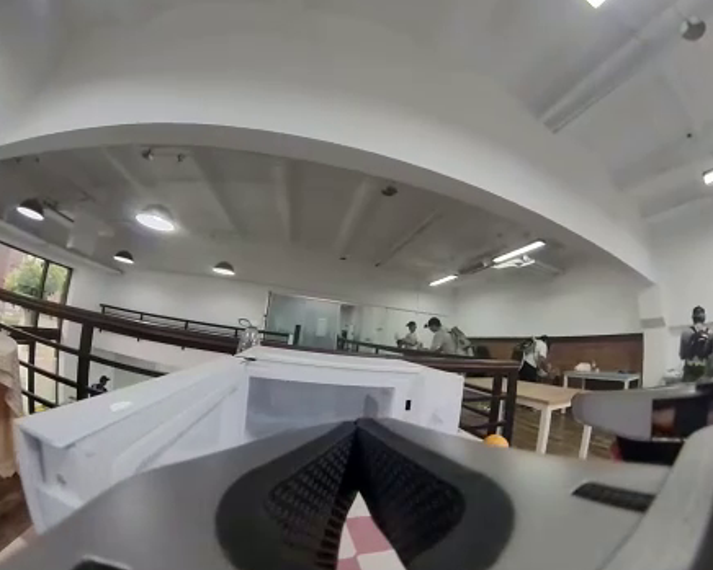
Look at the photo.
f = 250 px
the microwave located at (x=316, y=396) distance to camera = 17 in.
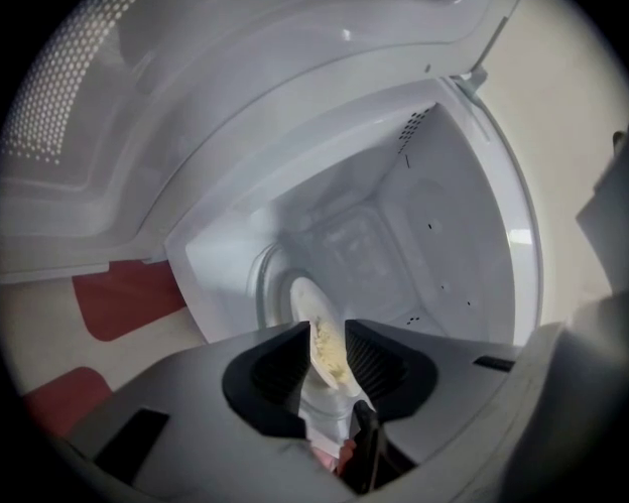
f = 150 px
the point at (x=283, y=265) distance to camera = 7 in.
